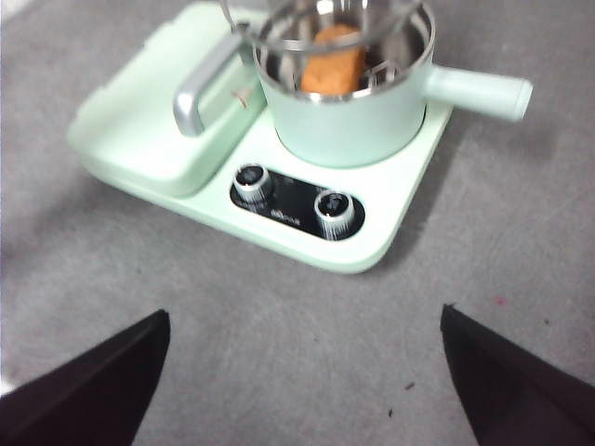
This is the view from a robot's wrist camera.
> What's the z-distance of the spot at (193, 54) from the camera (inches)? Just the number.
18.4
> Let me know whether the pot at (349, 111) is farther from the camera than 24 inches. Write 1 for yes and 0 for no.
0
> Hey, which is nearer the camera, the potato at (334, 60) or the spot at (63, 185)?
potato at (334, 60)
